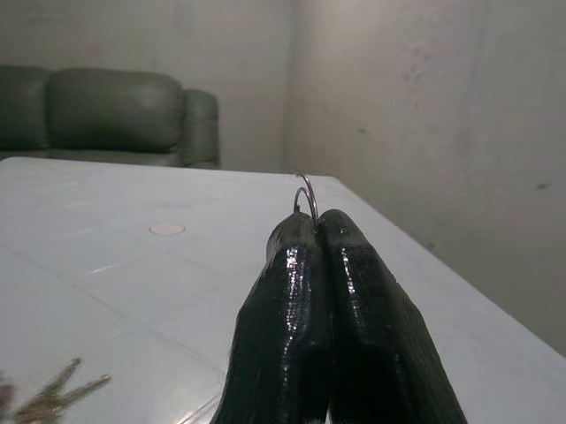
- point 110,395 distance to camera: 0.240m
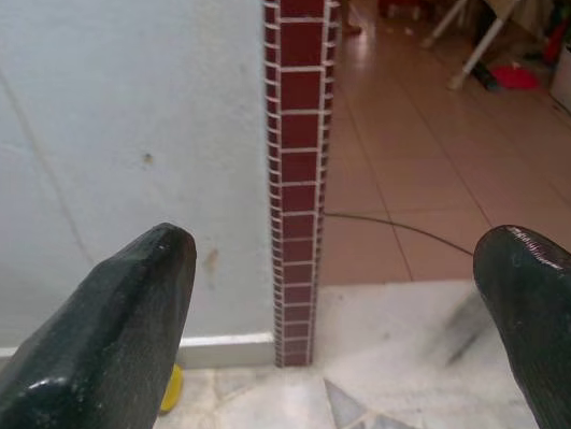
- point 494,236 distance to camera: 0.093m
